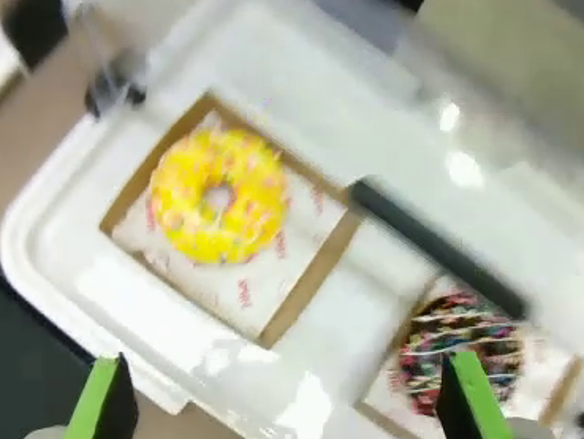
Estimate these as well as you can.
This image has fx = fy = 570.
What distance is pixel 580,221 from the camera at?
43.7 centimetres.
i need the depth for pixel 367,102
44.0 centimetres.
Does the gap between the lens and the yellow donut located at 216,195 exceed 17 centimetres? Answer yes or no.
Yes.
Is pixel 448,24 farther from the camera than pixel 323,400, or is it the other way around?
Pixel 448,24.
